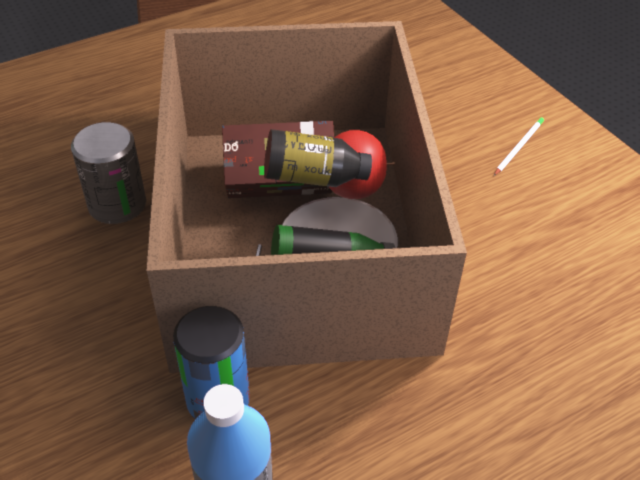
**Question:** So how long's the can located at (109, 172)? Spell it out.
**Answer:** Thirteen centimetres

**Question:** What gripper opening do I need for the can located at (109, 172)? Spell it out.
**Answer:** Seven centimetres

**Question:** Would the bottle located at (313, 159) make it through a 3 centimetres-wide passage?
**Answer:** No

**Question:** What distance is the can located at (109, 172) from the camera at? Spell it out.
**Answer:** Ninety-four centimetres

**Question:** What does the bottle located at (313, 159) measure lengthwise? Spell it out.
**Answer:** Twelve centimetres

